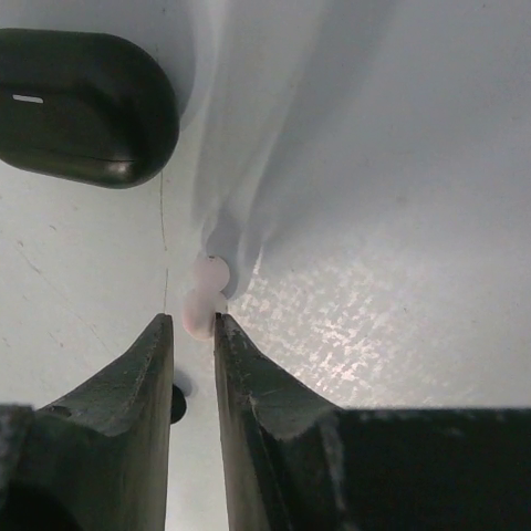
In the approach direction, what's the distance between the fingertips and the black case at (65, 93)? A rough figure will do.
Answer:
Approximately 2 cm
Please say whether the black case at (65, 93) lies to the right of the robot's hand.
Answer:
No
